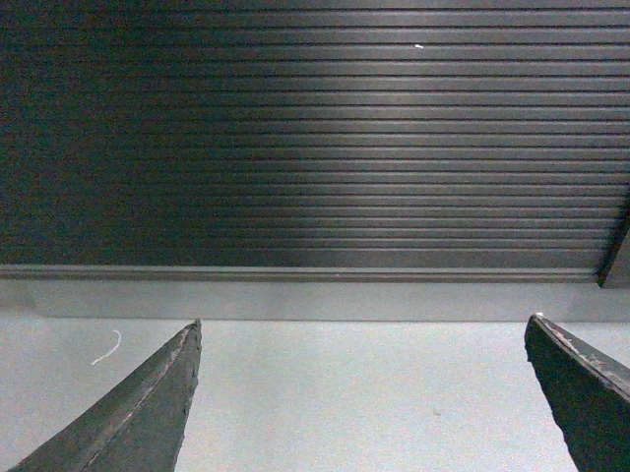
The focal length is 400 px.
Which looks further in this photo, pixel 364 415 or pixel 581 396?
pixel 364 415

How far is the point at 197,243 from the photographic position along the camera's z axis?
79.3 cm

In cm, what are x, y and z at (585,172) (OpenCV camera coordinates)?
(47.3, -12.8, 70.3)

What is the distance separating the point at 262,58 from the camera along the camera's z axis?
625 millimetres

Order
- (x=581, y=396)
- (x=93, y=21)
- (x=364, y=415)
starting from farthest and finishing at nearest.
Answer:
(x=364, y=415), (x=93, y=21), (x=581, y=396)

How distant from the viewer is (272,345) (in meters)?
0.884

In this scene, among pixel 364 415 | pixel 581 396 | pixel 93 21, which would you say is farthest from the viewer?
pixel 364 415

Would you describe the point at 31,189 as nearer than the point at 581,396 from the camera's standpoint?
No

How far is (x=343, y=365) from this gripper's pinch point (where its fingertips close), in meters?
0.772

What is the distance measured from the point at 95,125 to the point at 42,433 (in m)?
0.555

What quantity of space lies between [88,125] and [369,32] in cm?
50.0

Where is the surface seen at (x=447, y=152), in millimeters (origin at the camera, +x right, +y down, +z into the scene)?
(221, -161, 693)

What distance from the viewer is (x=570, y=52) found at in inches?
23.98

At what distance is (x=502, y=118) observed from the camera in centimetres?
66.2

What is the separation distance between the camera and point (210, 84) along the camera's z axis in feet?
2.114

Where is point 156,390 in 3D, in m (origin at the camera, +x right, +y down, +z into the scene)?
(-0.033, 0.030, 0.079)

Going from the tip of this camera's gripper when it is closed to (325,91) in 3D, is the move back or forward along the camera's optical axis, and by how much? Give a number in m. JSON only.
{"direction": "forward", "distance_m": 0.547}

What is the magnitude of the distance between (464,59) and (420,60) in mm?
68

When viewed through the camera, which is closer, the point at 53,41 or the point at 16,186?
the point at 53,41

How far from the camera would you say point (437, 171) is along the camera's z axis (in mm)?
711

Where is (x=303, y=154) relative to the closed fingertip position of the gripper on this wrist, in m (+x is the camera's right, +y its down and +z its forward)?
(-0.041, -0.181, 0.600)

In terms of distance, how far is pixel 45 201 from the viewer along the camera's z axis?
0.757 m

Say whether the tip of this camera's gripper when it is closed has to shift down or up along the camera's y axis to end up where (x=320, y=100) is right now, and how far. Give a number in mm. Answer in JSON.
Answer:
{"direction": "up", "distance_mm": 262}

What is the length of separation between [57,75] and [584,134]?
34.90 inches

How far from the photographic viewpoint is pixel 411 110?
661 millimetres

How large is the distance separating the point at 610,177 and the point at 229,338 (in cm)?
83.0

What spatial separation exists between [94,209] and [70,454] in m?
0.811
